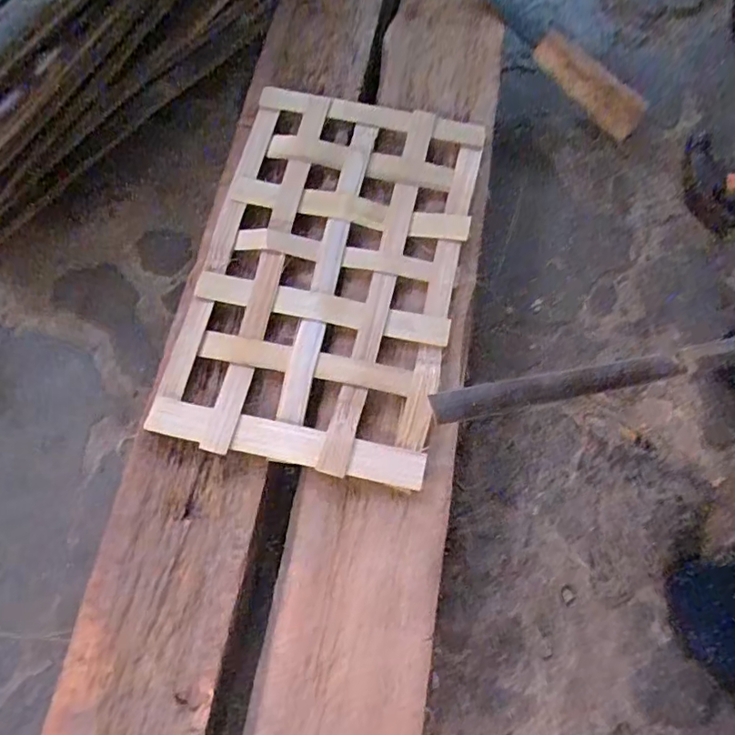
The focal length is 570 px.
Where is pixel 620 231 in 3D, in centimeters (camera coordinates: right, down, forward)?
(25.9, -13.9, 58.0)

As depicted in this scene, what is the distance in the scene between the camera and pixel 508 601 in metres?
0.466

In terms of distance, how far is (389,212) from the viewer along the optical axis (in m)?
0.513

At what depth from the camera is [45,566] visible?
18.49 inches

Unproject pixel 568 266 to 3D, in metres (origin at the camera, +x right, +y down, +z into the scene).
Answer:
(0.201, -0.101, 0.566)

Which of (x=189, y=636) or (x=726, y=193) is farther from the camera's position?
(x=726, y=193)

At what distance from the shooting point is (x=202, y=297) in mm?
484

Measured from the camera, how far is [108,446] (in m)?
0.510

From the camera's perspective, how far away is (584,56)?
61.3 centimetres

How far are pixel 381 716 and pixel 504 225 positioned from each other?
0.425 m

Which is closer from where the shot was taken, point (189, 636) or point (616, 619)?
point (189, 636)

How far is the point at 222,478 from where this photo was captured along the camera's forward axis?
44.6 cm

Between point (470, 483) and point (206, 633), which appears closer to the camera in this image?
point (206, 633)

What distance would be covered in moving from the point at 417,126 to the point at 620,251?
0.240 meters

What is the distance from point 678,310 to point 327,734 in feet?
1.560

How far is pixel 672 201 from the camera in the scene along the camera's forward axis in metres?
0.592

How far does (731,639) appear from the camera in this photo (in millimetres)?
457

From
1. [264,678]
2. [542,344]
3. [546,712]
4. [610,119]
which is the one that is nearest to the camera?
[264,678]

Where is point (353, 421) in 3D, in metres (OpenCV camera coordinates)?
(-0.011, 0.042, 0.446)

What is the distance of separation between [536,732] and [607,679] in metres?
0.070

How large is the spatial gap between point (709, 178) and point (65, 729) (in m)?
0.745

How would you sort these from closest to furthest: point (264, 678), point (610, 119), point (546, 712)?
point (264, 678) → point (546, 712) → point (610, 119)

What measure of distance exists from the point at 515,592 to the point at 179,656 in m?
0.265
